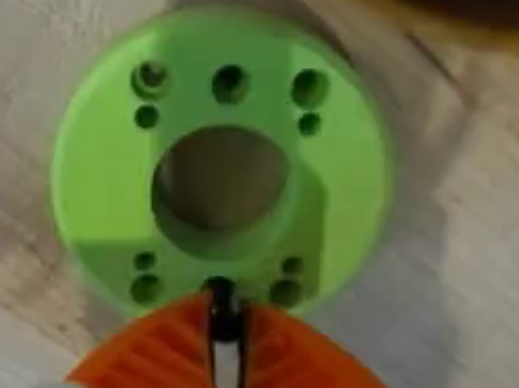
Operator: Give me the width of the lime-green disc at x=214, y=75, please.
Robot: 0.084 meters.
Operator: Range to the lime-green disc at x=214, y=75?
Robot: 0.184 meters.
